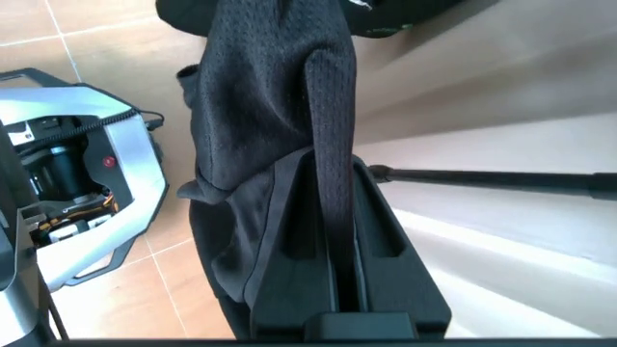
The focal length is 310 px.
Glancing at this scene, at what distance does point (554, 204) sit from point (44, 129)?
3.842 feet

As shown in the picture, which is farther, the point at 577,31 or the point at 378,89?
the point at 378,89

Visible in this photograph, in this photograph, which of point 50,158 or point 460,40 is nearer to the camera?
point 460,40

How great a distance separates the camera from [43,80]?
0.803 m

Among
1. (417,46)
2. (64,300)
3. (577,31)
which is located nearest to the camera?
(577,31)

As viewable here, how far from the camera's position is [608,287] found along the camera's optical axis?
1.620 ft

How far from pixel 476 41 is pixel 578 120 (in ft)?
0.690

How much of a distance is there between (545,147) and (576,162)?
0.051 metres

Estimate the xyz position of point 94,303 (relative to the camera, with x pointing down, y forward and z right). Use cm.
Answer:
(47.0, 111.0, -76.4)

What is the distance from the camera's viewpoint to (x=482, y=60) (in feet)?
1.871

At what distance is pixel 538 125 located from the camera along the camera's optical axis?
20.93 inches

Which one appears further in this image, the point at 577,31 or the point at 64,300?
the point at 64,300

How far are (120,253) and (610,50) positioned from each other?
1145 millimetres

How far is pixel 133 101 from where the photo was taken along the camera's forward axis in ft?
3.499

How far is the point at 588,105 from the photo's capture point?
452 millimetres

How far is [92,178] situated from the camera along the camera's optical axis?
0.844 meters

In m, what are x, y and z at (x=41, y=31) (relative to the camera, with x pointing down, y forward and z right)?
(-0.444, 0.959, -0.826)

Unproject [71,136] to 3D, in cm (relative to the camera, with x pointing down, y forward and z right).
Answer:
(-9.9, 82.4, -62.9)

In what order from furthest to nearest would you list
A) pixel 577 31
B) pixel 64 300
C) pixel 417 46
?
pixel 64 300, pixel 417 46, pixel 577 31

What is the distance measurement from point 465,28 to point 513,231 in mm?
421

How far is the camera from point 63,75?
98.5 cm

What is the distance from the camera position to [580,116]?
46.7 centimetres

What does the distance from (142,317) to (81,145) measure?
719 millimetres
